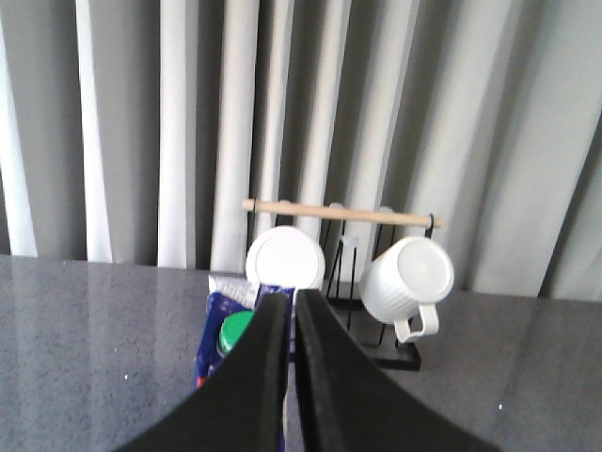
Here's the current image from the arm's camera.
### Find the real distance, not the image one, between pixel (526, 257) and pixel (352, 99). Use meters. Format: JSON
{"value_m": 0.399}

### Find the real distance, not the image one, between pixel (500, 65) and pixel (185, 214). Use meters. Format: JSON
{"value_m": 0.501}

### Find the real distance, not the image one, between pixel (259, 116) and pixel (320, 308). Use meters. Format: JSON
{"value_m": 0.586}

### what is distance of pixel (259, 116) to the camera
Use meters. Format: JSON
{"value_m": 0.665}

